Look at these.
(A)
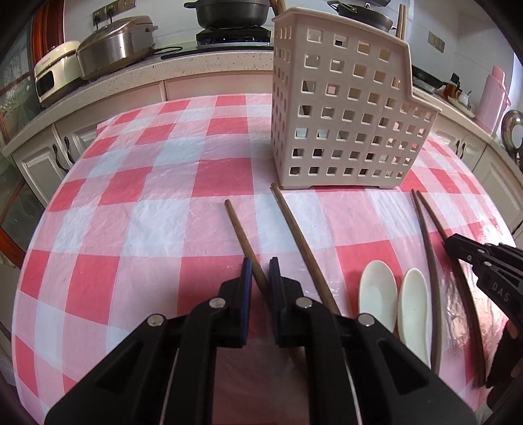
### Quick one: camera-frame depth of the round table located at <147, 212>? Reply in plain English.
Maybe 16.0 cm.

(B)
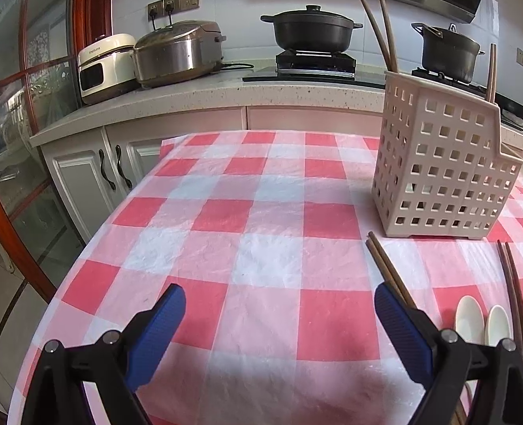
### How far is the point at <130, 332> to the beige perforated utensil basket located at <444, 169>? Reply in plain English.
Somewhere around 23.1 cm.

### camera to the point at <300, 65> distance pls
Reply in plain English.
56.0 cm or so.

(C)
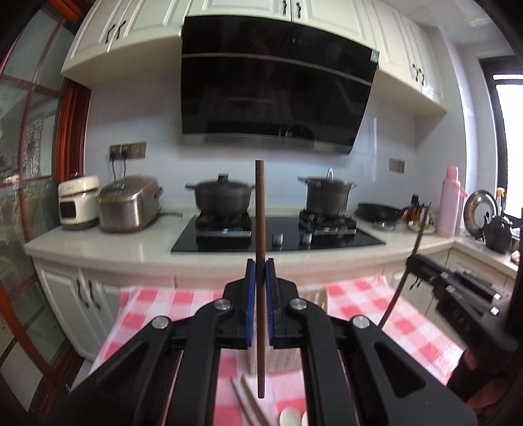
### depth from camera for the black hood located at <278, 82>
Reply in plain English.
Depth: 75.0 cm.

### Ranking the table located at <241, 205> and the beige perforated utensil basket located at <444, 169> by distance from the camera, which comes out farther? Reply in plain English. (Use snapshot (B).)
Probably the table.

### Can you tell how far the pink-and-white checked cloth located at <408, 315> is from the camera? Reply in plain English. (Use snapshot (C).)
I'd estimate 40.2 cm.

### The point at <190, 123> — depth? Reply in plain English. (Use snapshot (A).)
Somewhere near 27.2 cm.

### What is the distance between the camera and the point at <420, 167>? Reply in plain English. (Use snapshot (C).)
The point at <420, 167> sits about 118.0 cm away.

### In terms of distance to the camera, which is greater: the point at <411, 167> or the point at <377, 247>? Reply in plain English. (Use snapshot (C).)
I'd go with the point at <411, 167>.

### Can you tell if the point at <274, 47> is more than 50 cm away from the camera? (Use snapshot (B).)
Yep

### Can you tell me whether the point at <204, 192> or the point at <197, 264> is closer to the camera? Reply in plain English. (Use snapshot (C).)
It's the point at <197, 264>.

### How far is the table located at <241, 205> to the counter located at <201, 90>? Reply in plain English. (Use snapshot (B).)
~29.1 cm

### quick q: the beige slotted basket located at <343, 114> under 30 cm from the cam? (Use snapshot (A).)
Yep

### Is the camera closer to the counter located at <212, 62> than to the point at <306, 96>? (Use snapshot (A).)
Nope

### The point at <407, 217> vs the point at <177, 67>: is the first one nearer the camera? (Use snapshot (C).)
Nope

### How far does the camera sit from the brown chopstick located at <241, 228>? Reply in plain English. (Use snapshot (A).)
15.2 cm, roughly.

